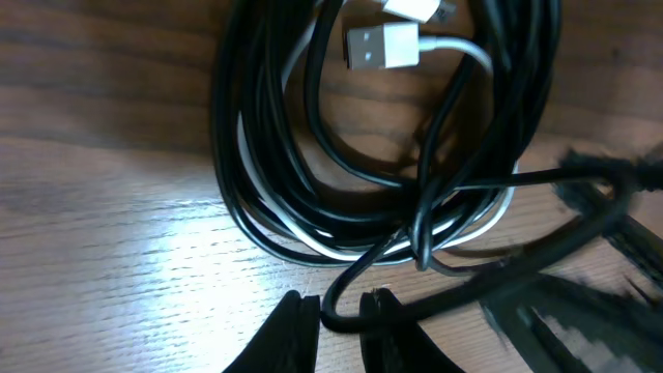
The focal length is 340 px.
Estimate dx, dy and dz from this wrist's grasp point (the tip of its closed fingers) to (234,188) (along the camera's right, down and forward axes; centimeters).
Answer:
(-3.3, -3.4, 1.9)

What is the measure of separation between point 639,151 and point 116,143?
26.4cm

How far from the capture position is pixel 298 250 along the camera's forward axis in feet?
0.44

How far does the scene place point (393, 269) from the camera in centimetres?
15.9

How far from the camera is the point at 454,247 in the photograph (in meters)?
0.17

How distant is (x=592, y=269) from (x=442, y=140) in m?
0.17

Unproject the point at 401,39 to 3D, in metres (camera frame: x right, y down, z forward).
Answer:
(0.023, -0.050, 0.114)

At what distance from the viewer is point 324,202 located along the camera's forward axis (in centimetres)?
12.7

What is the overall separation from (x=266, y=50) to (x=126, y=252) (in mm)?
80

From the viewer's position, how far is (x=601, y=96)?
16.7cm

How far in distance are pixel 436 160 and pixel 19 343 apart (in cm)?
16.3

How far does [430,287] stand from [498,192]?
6.4 centimetres

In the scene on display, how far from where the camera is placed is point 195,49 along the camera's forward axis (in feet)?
0.32

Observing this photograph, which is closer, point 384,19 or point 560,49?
point 384,19

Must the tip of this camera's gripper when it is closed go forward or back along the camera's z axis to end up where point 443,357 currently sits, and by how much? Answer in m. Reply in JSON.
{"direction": "back", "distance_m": 0.036}

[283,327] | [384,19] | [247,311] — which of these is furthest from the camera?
[247,311]

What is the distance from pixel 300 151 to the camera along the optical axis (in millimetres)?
120

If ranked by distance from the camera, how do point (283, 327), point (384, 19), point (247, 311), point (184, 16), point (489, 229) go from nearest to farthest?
point (283, 327)
point (184, 16)
point (384, 19)
point (247, 311)
point (489, 229)

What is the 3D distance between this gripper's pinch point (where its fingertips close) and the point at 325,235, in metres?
0.04

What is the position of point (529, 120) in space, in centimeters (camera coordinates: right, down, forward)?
(7.9, -2.7, 13.4)

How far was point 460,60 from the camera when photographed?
13.1cm

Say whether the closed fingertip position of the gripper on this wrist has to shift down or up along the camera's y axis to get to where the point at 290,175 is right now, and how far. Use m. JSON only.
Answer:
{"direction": "up", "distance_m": 0.038}

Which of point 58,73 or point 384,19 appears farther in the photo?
point 384,19

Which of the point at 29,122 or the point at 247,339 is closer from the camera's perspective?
the point at 29,122

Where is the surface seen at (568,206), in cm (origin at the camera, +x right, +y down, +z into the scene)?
(13.6, 1.1, 19.3)

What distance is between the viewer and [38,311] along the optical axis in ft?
0.35

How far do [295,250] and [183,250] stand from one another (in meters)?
0.04
